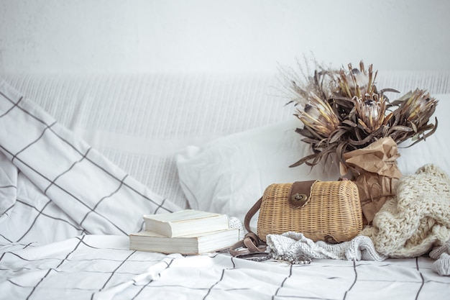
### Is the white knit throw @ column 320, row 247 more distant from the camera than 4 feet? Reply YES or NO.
YES

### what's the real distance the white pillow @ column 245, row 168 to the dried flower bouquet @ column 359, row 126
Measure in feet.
roughly 1.1 feet

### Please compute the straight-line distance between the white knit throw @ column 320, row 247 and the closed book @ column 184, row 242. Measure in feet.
roughly 1.0 feet

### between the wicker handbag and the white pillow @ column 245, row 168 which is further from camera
the white pillow

